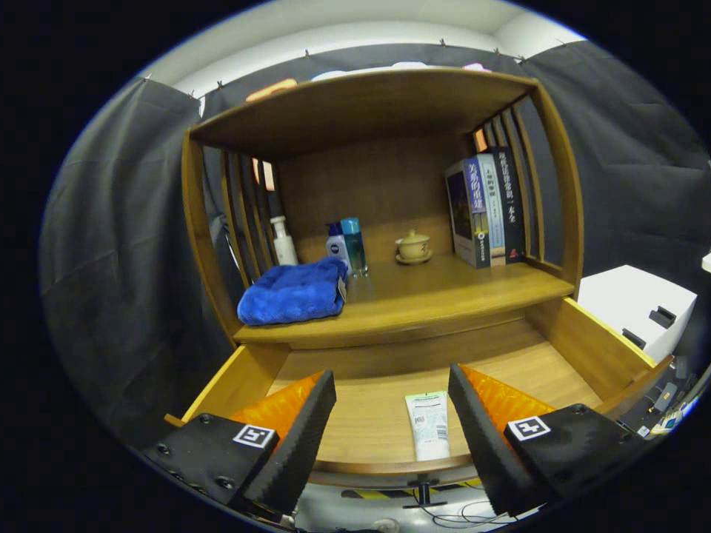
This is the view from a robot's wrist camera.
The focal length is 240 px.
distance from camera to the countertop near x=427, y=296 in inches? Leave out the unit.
15
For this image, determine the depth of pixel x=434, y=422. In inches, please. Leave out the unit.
9
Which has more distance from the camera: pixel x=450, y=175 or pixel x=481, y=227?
pixel x=450, y=175
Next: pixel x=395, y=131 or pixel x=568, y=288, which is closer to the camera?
pixel x=568, y=288
